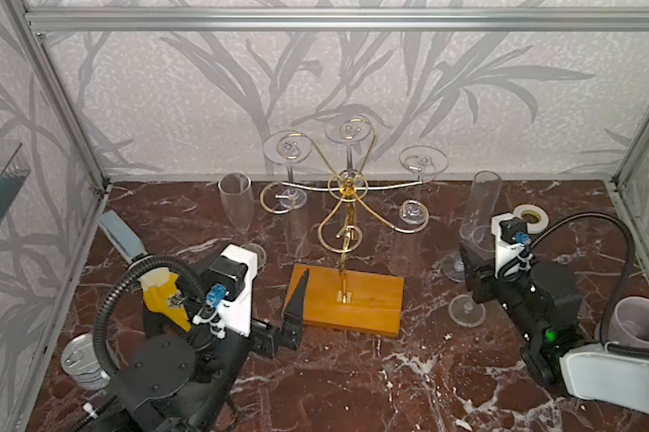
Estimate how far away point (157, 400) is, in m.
0.454
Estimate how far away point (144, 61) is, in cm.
105.3
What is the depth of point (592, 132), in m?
1.197
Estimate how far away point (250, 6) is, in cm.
97.2
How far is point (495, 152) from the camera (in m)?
1.244
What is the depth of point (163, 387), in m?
0.452
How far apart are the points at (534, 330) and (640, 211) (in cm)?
65.3
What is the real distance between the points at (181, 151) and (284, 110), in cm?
25.8
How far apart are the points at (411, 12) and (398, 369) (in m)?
0.628
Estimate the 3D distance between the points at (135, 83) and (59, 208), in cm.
30.3
